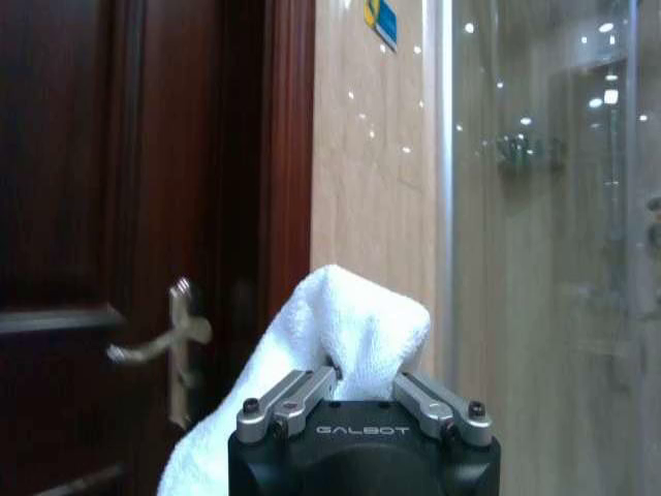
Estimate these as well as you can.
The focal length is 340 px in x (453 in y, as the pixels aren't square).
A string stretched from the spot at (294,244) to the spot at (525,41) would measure 0.755 meters.
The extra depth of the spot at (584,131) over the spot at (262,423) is 0.615 meters.
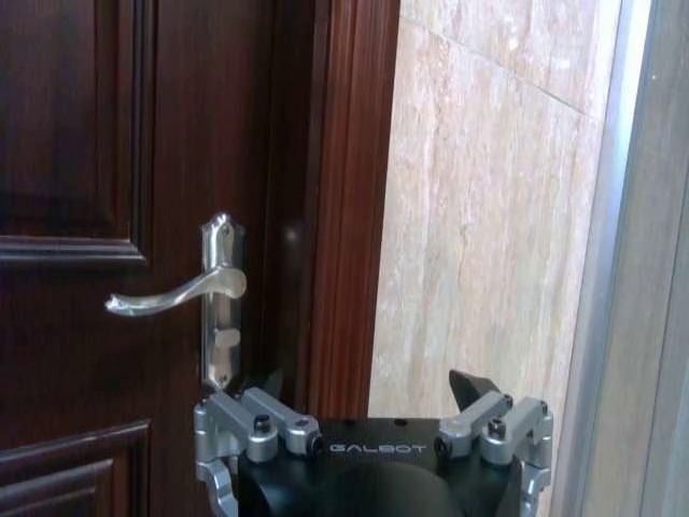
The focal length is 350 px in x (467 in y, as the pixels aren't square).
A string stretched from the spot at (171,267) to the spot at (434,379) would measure 0.325 meters.
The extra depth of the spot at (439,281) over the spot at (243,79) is 0.057 meters.
